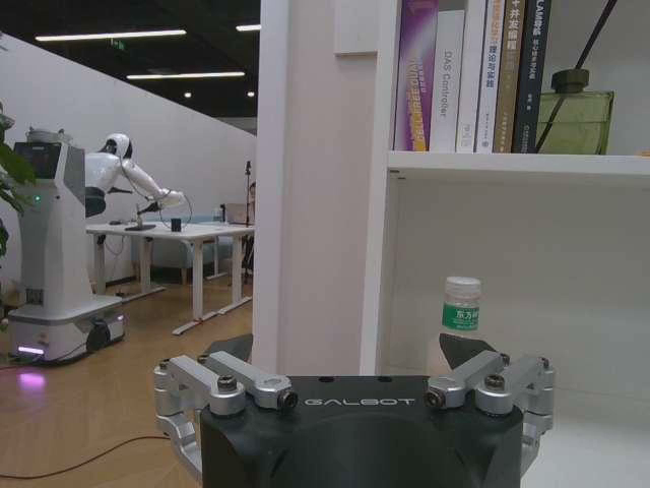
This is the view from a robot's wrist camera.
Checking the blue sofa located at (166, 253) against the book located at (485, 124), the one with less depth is the book.
